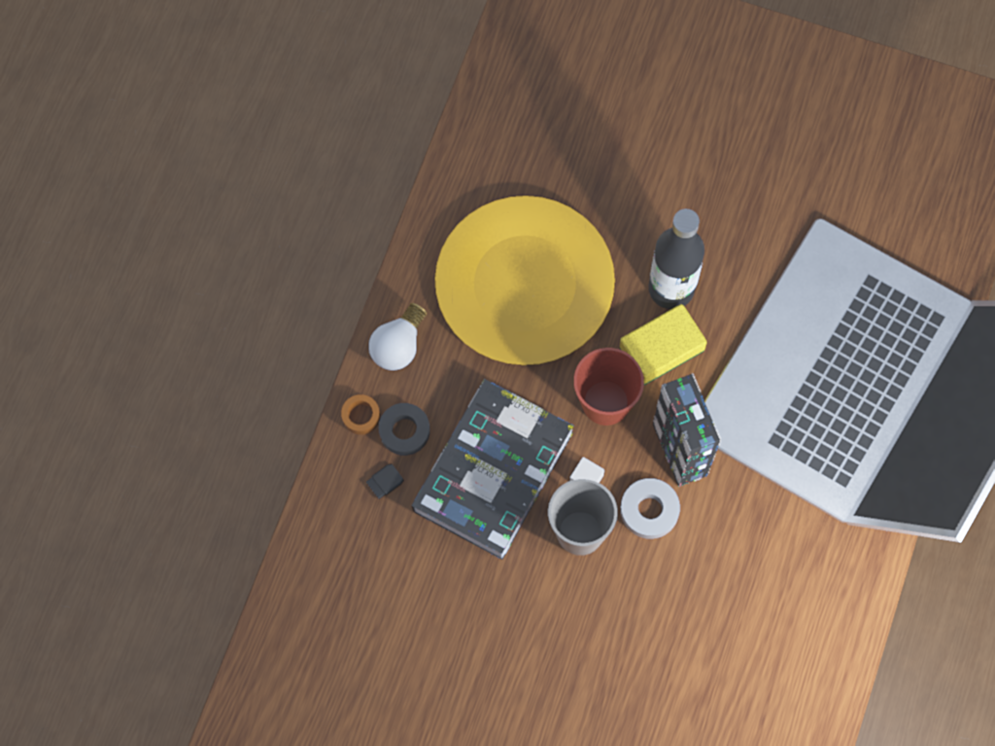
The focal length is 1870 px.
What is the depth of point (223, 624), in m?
2.928
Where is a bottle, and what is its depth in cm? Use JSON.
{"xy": [676, 261], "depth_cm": 225.6}
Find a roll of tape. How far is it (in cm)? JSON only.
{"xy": [354, 403], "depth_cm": 235.8}
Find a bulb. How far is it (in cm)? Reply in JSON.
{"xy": [396, 339], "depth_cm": 233.5}
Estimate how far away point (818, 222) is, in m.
2.422
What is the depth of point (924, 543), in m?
2.949
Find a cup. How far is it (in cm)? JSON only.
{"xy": [608, 385], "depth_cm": 237.0}
